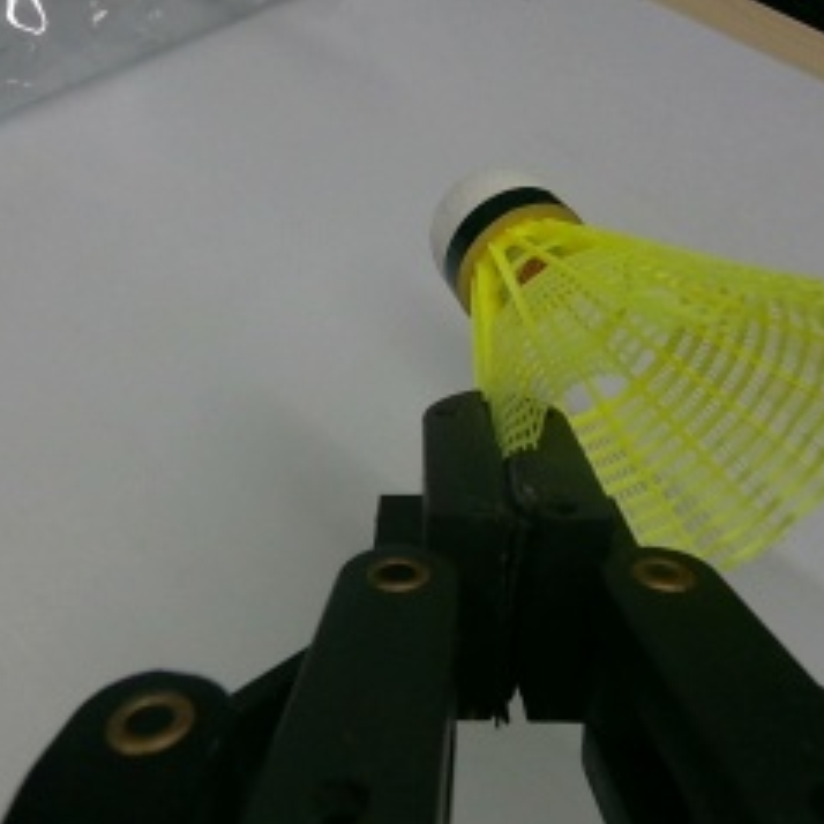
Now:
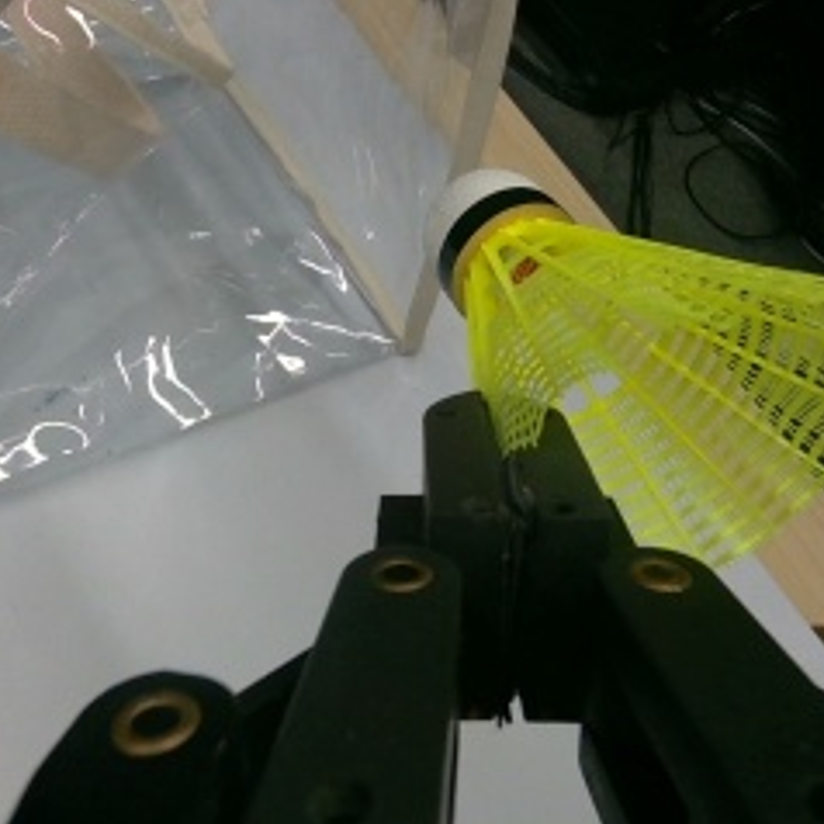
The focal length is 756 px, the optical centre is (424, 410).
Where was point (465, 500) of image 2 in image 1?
on the gripper
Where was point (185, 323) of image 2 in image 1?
out of view
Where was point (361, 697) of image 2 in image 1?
on the gripper
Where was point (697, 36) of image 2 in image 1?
out of view
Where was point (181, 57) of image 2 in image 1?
out of view
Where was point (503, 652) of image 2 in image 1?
on the gripper
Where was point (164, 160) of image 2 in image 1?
out of view
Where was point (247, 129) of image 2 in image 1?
out of view
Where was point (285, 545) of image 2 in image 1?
[282, 123]
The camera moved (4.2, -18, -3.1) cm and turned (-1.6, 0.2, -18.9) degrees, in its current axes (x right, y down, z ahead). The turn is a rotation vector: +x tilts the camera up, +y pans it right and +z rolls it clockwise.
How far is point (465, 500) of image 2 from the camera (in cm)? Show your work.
Match in image 1: it moves with the camera, so can't triangulate
Depth ≈ 8.1 cm
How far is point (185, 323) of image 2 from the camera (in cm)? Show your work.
Match in image 1: out of view, so can't triangulate
Depth ≈ 34.0 cm
